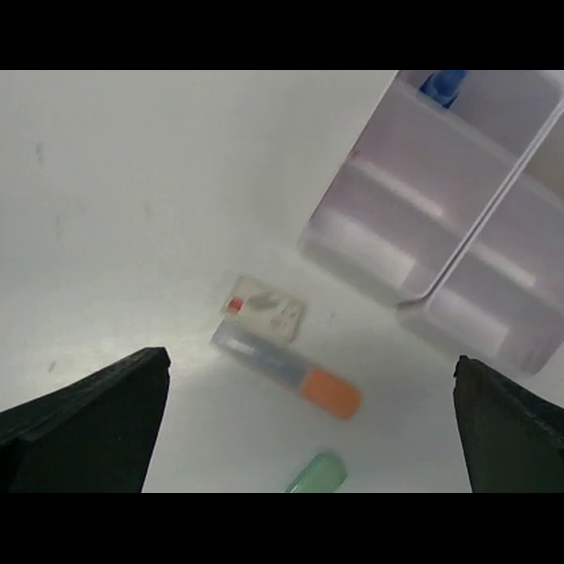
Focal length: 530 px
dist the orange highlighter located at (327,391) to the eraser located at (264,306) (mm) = 78
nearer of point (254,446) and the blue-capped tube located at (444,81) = blue-capped tube located at (444,81)
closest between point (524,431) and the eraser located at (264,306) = point (524,431)
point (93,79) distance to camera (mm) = 417
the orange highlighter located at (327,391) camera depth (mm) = 382
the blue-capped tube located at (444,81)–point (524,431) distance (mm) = 270
